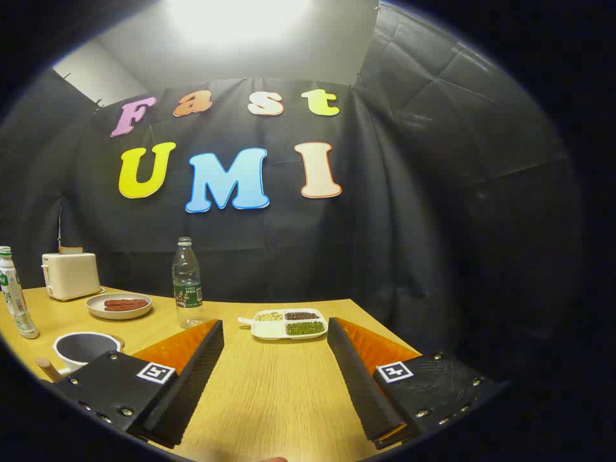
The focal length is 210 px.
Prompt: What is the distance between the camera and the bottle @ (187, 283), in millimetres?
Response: 382 millimetres

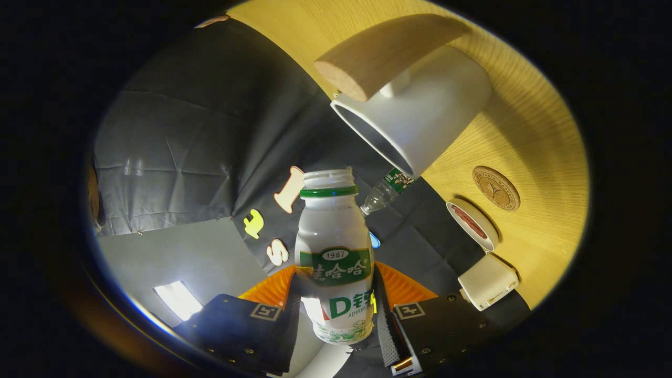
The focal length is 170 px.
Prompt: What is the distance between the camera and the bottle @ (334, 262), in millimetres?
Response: 97 millimetres

